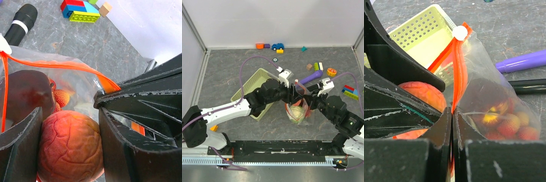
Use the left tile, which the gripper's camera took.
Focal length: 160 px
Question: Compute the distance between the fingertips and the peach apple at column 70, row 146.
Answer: 4.7 centimetres.

